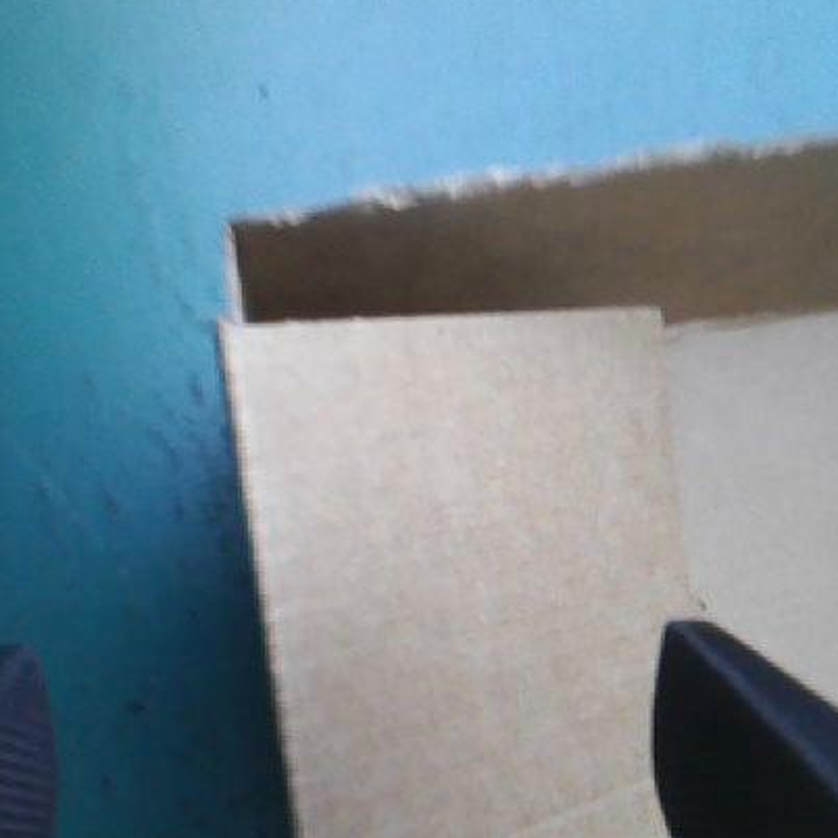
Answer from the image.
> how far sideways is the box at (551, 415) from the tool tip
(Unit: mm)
From here, 39 mm right.
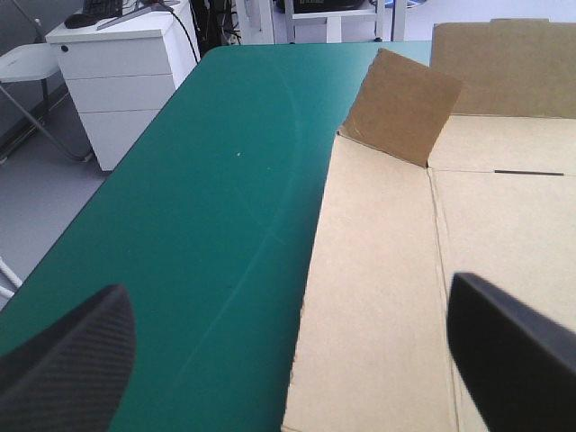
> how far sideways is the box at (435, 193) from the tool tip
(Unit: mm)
From here, 139 mm right.
